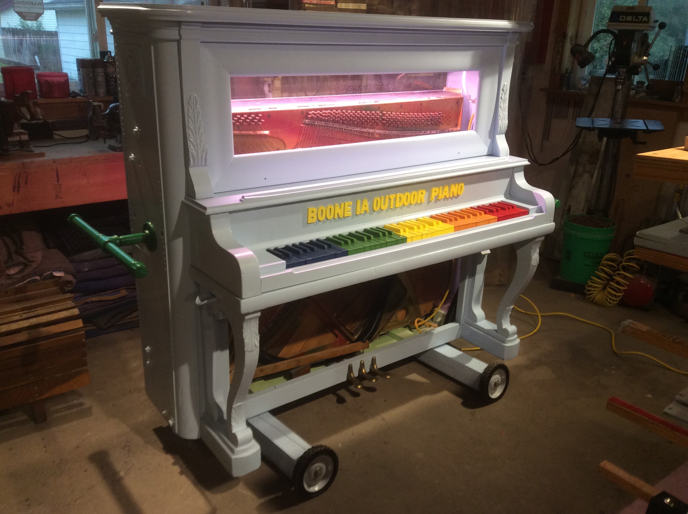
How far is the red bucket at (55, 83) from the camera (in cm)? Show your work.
Opposite edges: (38, 85), (69, 85)
Actual size ≈ 17.7 cm
Apparent size = 69 - 38 = 31 px
Focal length ≈ 590 px
Distance from the camera = focal length × actual size / apparent size = 590 × 17.7 / 31 = 336.9 cm
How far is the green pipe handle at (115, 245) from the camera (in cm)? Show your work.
Opposite edges: (71, 213), (146, 274)
Actual size ≈ 30.4 cm
Apparent size = √((146 - 71)² + (274 - 213)²) = 97 px
Distance from the camera = focal length × actual size / apparent size = 590 × 30.4 / 97 = 184.9 cm
